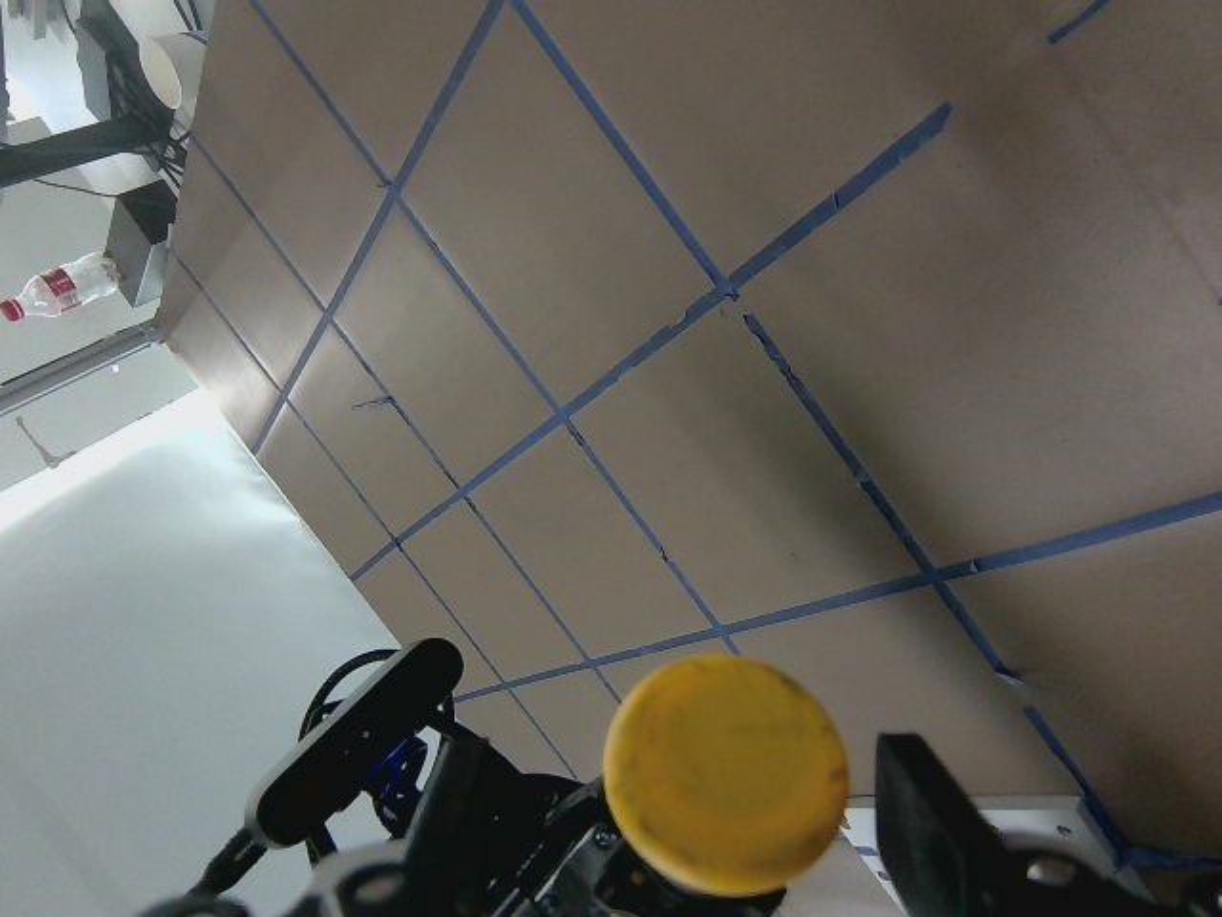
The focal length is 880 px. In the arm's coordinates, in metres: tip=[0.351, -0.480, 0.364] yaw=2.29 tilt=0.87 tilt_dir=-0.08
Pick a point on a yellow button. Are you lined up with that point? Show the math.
Yellow button: pixel (722, 759)
Spot straight below the gripper: (1190, 191)
Offset right in the image ≈ 0.009 m, after correcting for the viewing angle (in raw pixels, the point is left of the landing spot)
Offset up in the image ≈ 0.018 m, after correcting for the viewing angle (in raw pixels, the point is below the landing spot)
Image right, in the arm's axes = (cos(yaw), sin(yaw)) = (cos(2.29), sin(2.29)) = (-0.659, 0.752)
Image up, in the arm's axes = (-sin(yaw), cos(yaw)) = (-0.752, -0.659)
Move = offset right * image right + offset up * image up = 0.009 * (-0.659, 0.752) + 0.018 * (-0.752, -0.659) = (-0.019, -0.005) m
Goal = tip + move = (0.351, -0.480) + (-0.019, -0.005) = (0.332, -0.485) m
Length of the move = sqrt((-0.019)^2 + (-0.005)^2) = 0.01965 m
Lined up (within 0.02 m)? 0.01965 < 0.02, so yes
